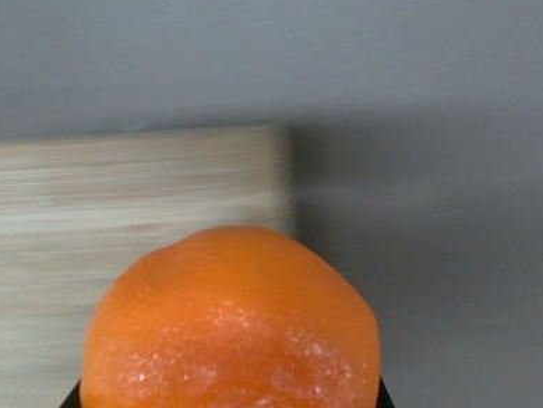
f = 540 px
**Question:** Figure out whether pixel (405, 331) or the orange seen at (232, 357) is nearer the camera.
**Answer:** orange seen at (232, 357)

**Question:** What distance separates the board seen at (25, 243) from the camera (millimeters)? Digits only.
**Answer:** 217

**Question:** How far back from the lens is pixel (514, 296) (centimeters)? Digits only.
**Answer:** 24.1

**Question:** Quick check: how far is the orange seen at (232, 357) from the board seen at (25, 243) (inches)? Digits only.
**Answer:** 5.5

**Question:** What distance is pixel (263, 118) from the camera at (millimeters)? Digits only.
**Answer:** 220

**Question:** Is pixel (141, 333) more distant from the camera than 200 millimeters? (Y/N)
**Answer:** N.

